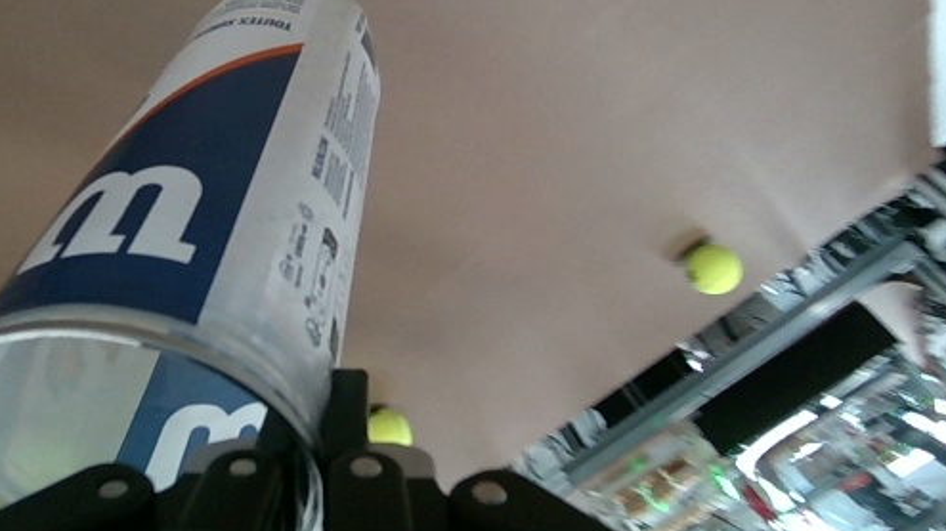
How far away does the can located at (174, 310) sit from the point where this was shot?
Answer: 122 mm.
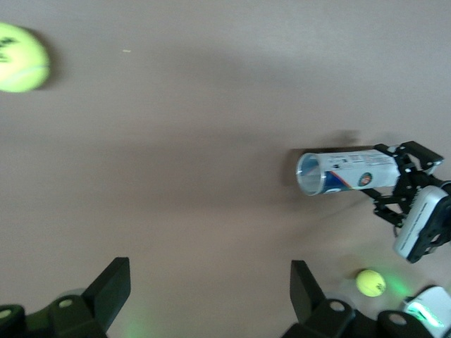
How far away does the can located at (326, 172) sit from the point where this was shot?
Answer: 426 mm.
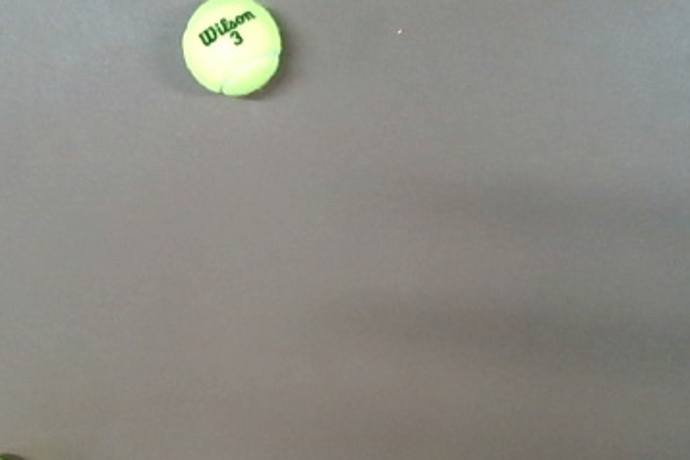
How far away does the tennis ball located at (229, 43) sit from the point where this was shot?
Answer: 512 mm.
